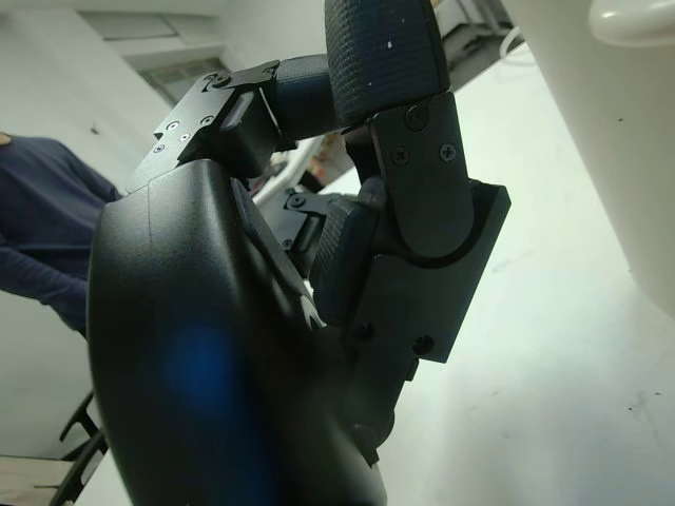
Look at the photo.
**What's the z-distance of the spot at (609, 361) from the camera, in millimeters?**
137

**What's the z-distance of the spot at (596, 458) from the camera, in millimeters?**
117

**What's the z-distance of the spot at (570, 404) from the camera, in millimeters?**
136

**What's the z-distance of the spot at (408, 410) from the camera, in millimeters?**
186

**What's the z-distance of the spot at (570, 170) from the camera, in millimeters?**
234

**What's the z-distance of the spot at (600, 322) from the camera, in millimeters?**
150

